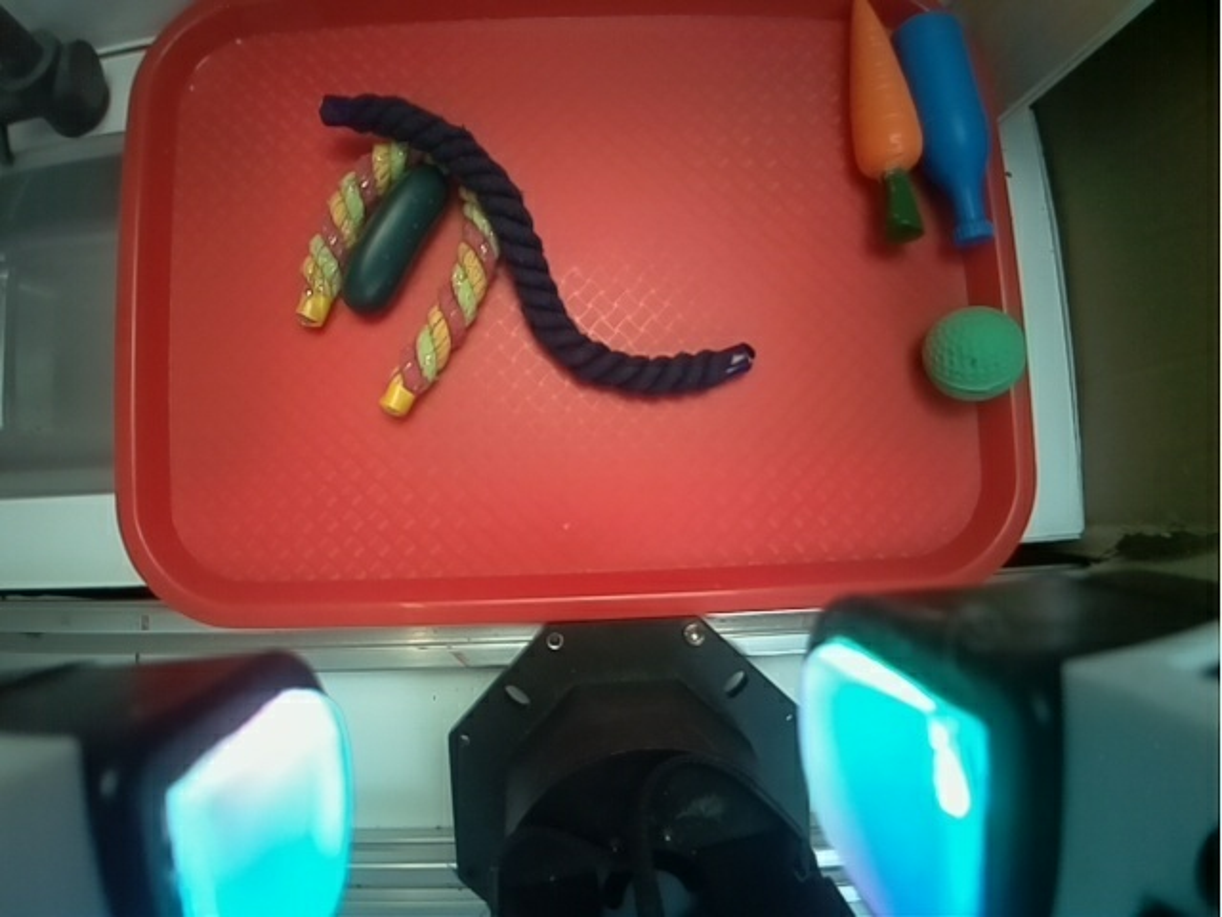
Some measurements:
- What's the actual width across the ball at <976, 354>? Roughly is fine. Tell me briefly.
- 41 mm or so.
- Depth estimate for the ball at <976, 354>, please. Roughly is fine. Tell me briefly.
- Roughly 252 mm.
